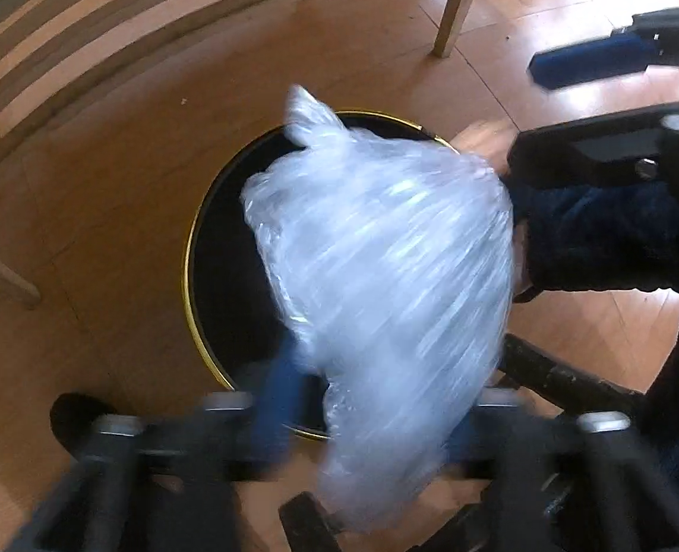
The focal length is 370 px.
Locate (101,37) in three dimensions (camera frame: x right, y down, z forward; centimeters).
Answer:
(-45.8, -42.8, 46.6)

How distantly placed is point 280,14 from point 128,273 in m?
0.507

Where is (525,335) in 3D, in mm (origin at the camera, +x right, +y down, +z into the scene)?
(311, 107, 556)

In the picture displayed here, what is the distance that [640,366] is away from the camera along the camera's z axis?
605 millimetres

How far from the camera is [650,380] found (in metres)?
0.610

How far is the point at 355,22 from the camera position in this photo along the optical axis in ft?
1.806

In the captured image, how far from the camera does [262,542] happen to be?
1.481 feet

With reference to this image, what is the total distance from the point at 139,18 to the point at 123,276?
0.486 m

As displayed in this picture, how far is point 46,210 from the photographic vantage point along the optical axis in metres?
0.431

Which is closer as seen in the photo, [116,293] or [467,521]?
[467,521]

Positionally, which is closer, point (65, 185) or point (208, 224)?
point (208, 224)

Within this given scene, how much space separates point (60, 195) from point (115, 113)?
0.158 m

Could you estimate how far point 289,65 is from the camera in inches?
20.51

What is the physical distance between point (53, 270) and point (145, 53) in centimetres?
36.1

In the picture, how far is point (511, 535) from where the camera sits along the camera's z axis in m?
0.043

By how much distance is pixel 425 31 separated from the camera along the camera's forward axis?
1.885ft

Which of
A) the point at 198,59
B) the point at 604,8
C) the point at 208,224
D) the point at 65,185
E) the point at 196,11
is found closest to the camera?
the point at 208,224

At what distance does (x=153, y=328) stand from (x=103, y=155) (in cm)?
27.7

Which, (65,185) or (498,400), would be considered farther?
(65,185)

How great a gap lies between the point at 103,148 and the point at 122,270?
7.75 inches

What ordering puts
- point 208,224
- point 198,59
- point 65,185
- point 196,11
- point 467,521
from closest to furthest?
point 208,224, point 196,11, point 467,521, point 65,185, point 198,59

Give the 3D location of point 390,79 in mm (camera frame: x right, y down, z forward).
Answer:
(85, -330, 549)

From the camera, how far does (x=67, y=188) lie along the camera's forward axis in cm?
44.1
